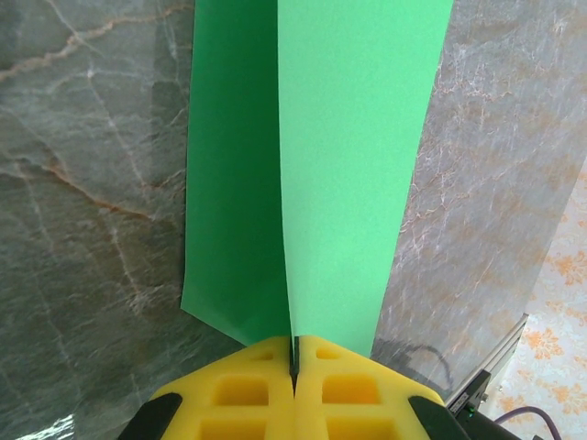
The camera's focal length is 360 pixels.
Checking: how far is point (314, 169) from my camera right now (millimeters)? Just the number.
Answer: 106
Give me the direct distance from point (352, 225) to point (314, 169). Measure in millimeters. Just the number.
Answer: 34
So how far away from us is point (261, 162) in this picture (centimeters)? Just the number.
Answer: 9.1
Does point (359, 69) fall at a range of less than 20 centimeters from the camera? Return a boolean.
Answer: True
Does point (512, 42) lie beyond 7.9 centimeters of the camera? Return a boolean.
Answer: True
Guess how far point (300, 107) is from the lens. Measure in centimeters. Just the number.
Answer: 9.5
